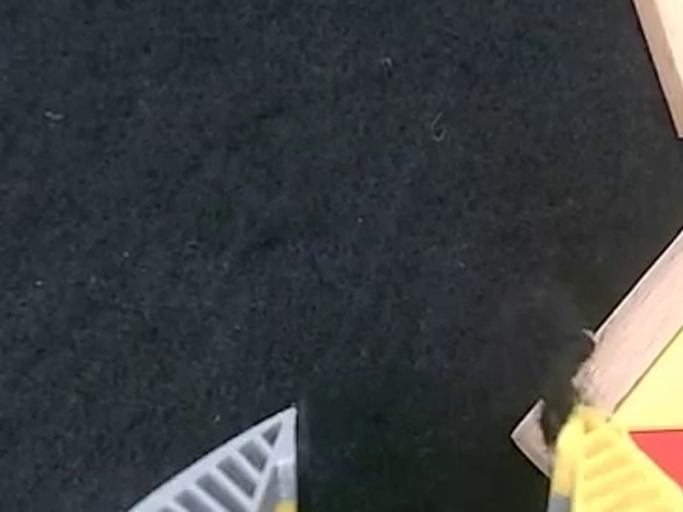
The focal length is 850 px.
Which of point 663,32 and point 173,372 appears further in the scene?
point 663,32

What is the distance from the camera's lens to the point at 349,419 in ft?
0.518

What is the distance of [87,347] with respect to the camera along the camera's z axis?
153 millimetres

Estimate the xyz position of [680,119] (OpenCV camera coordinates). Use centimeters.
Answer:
(7.1, -2.9, 18.0)

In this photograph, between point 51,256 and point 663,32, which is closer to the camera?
point 51,256

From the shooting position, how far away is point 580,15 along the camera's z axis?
7.17 inches

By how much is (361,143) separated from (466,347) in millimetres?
45

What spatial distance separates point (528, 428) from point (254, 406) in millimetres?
53

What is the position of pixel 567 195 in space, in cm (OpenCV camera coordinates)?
(4.6, -1.2, 17.4)

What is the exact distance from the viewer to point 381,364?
16.1 cm

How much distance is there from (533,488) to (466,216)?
54mm

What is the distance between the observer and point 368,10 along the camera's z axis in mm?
175

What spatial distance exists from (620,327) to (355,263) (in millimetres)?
54

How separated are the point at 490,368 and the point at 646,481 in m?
0.053

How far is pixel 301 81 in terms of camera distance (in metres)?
0.170

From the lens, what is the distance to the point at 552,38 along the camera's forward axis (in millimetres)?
180

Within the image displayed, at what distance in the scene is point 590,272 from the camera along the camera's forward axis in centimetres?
17.1

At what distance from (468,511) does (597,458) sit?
44 millimetres

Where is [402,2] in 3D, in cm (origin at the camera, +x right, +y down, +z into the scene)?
(1.2, -5.1, 17.7)

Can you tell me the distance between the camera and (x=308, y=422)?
15.6cm

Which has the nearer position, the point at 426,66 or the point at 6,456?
the point at 6,456
